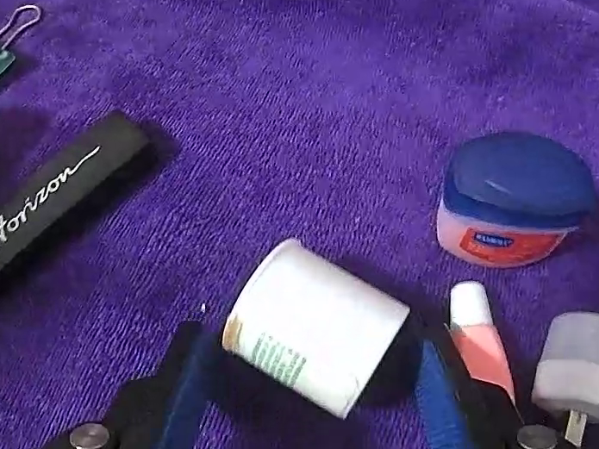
Input: Which side of the small white cap at column 583, row 365 is the white pill bottle at column 315, row 327 on, right or left?
[a] left
[b] right
Output: a
Input: In image terms, which way, right or left, should the gripper shift to go from the white pill bottle at column 315, row 327 over to the small white cap at column 583, row 365?
[a] left
[b] right
Output: b
